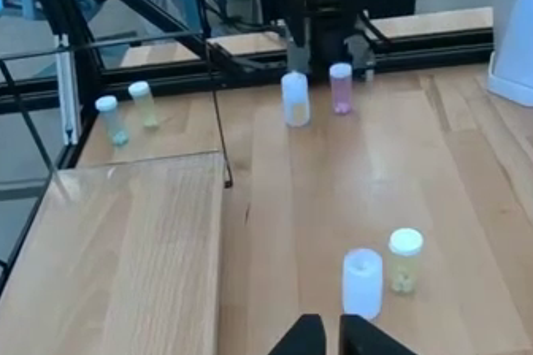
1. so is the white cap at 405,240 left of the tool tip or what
Nope.
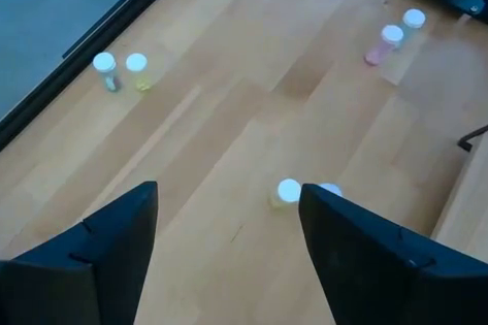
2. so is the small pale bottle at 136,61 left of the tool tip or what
Yep.
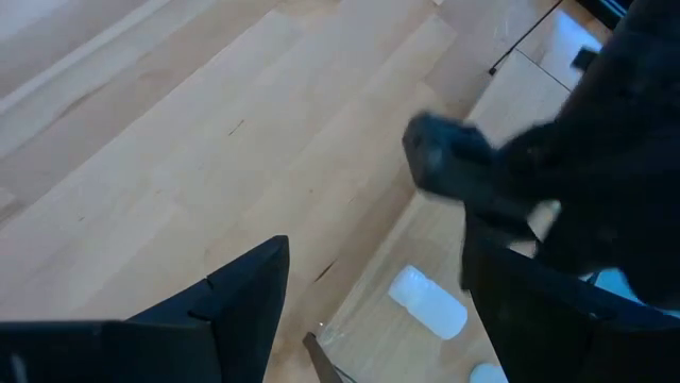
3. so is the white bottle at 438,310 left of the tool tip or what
Nope.
